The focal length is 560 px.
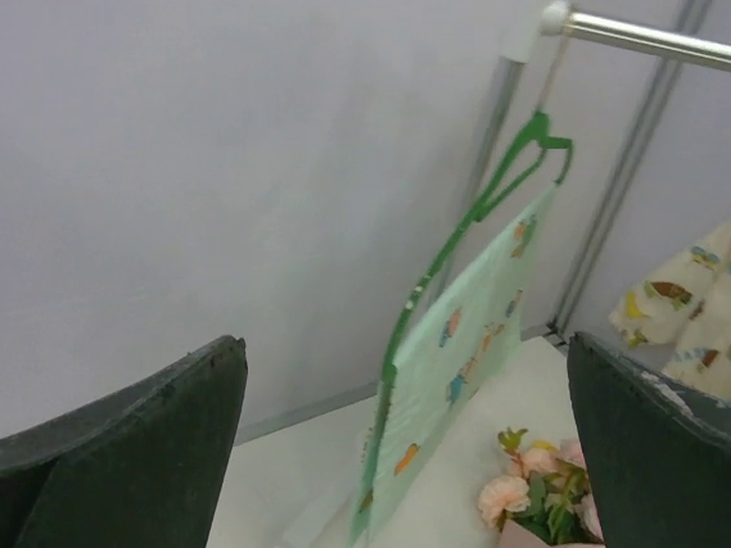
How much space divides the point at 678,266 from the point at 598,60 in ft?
1.041

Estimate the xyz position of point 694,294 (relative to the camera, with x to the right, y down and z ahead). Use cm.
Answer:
(46.9, 2.9, 75.2)

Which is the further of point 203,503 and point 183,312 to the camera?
point 183,312

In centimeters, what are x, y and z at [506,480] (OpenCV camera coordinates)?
(16.6, 24.2, 63.7)

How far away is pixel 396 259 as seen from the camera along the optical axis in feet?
2.381

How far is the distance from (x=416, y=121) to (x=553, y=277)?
1.495ft

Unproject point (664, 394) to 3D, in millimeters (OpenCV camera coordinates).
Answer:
(52, 21, 92)

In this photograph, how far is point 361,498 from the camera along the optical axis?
0.476 metres

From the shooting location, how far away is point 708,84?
0.728 m

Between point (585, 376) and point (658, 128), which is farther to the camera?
point (658, 128)

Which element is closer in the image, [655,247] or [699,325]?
[699,325]

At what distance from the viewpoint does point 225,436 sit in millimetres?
133

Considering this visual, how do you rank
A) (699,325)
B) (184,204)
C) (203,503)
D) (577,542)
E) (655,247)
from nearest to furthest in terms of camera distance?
(203,503)
(184,204)
(577,542)
(699,325)
(655,247)

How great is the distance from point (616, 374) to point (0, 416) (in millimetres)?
609

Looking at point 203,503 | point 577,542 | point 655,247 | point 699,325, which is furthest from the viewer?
point 655,247

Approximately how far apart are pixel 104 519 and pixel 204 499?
0.040 metres

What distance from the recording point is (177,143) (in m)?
0.498

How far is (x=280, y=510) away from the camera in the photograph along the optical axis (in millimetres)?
636

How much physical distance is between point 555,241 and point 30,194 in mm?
711

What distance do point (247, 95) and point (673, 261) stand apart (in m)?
0.641

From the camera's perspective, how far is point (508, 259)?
54.9 centimetres

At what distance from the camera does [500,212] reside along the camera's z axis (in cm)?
76.1

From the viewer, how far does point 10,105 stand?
16.61 inches
